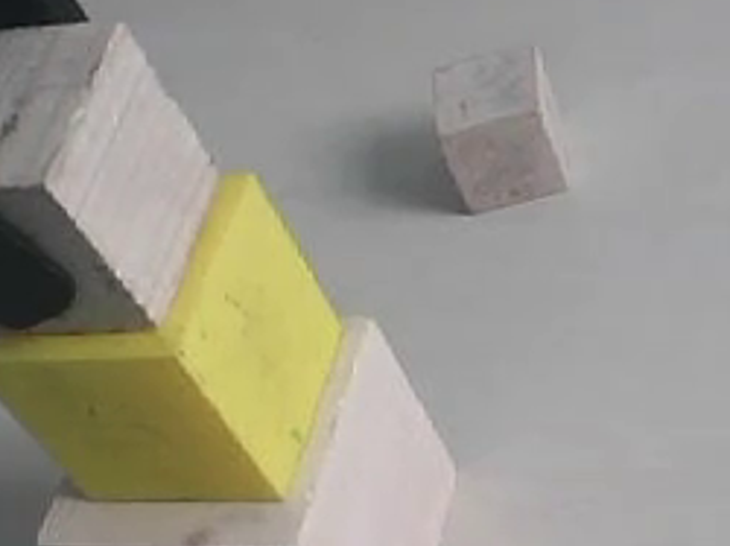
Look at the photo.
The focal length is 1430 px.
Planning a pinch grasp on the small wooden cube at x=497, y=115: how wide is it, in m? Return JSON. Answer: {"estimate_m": 0.042}
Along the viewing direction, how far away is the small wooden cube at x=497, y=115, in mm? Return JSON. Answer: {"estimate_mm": 514}
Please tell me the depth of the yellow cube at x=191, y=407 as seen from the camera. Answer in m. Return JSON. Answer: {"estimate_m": 0.352}
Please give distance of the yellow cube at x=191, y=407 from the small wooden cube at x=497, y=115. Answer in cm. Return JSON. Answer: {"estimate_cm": 21.0}
